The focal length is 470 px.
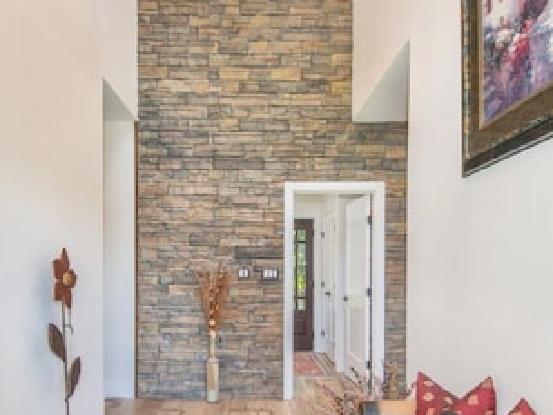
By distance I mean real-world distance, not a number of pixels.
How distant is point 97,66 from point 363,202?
2.83 m

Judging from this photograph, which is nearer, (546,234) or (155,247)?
(546,234)

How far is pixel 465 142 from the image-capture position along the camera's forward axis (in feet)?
7.28

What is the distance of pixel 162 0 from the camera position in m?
4.83

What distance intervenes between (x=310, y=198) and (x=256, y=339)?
294 cm

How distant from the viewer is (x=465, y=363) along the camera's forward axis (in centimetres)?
214

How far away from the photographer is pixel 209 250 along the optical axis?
4.59 meters

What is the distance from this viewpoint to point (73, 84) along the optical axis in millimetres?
3080

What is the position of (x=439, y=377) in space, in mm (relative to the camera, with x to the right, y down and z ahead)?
(838, 894, 2391)

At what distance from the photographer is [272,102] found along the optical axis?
15.7ft

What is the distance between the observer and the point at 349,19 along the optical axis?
4.86m

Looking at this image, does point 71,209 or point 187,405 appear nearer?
point 71,209

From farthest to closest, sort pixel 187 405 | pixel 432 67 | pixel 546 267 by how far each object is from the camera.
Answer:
pixel 187 405
pixel 432 67
pixel 546 267

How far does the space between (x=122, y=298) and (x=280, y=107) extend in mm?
2409

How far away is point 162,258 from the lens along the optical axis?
180 inches

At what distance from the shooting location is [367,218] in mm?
4883

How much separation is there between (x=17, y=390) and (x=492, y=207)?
7.64ft

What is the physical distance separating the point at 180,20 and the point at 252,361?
339 centimetres

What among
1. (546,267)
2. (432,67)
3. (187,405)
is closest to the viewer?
(546,267)

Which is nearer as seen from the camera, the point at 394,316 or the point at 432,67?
the point at 432,67

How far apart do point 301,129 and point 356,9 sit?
3.74 feet

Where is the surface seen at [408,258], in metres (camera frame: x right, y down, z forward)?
(0.80, 0.33, 2.93)

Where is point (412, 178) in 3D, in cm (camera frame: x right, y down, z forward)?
(80, -15, 294)
